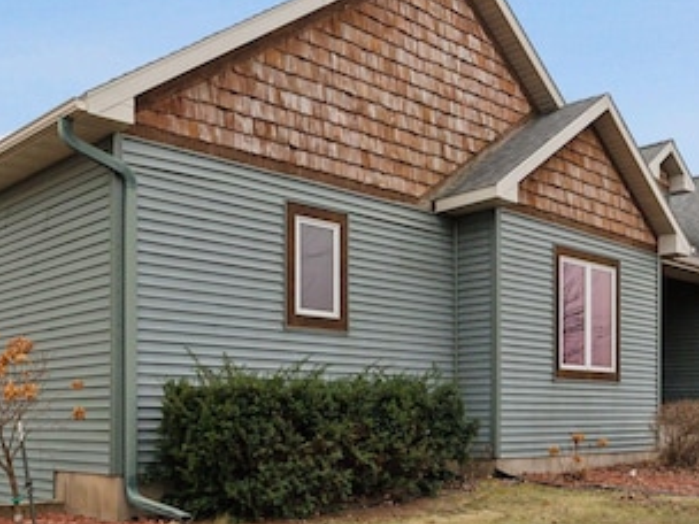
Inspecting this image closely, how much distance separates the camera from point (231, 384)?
9364 millimetres

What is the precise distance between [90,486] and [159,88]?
4.15 m

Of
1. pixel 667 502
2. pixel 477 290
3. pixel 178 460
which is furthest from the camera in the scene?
pixel 477 290

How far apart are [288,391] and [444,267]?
4700 millimetres

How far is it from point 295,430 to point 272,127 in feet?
12.3

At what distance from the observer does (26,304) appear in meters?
11.4

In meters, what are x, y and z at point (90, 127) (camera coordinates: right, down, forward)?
(-2.57, -1.34, 9.73)

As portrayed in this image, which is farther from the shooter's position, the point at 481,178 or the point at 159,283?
the point at 481,178

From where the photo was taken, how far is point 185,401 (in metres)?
9.46

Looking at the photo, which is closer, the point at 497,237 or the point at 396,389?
the point at 396,389

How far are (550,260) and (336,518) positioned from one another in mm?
5982

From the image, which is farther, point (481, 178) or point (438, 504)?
point (481, 178)

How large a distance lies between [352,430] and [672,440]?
280 inches

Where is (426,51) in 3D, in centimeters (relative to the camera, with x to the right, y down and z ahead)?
(106, -294, 1401)

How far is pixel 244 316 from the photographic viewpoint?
1085cm

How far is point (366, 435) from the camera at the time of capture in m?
10.3

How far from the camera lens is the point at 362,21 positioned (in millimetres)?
12989

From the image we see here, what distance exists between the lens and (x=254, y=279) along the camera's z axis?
1100cm

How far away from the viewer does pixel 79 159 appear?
1044 centimetres

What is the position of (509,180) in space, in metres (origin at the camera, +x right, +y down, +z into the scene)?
(2.07, -1.06, 13.08)

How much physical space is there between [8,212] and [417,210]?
5.28m

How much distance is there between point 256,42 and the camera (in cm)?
1134

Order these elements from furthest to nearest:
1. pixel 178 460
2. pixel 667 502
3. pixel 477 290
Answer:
pixel 477 290, pixel 667 502, pixel 178 460
